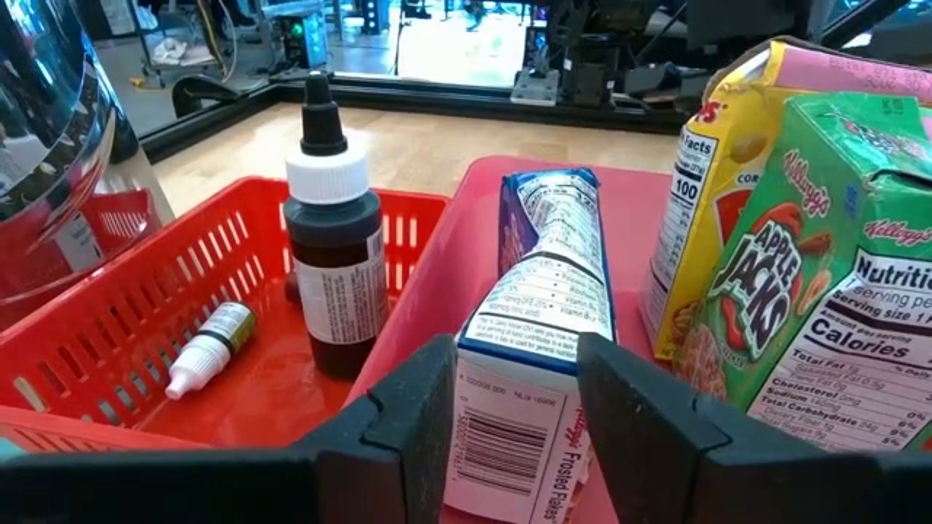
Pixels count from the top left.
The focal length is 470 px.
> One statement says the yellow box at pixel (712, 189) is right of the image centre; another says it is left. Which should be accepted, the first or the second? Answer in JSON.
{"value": "the first"}
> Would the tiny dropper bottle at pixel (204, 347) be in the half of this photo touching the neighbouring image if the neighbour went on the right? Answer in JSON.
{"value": "no"}
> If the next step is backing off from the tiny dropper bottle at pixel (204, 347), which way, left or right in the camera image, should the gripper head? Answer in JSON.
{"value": "right"}
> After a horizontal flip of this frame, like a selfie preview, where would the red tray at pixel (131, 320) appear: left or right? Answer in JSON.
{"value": "right"}
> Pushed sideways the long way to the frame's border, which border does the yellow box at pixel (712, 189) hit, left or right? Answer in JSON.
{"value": "left"}
